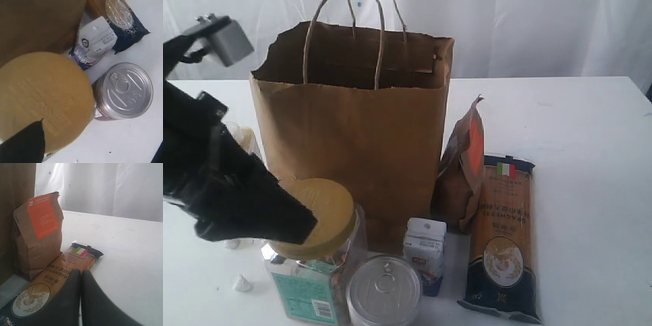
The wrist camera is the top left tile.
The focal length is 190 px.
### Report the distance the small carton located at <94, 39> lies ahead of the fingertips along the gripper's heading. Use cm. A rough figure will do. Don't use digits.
seventeen centimetres

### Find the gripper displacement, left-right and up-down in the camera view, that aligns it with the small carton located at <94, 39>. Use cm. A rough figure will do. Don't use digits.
two centimetres left, four centimetres up

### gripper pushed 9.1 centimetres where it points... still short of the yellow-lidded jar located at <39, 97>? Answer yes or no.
no

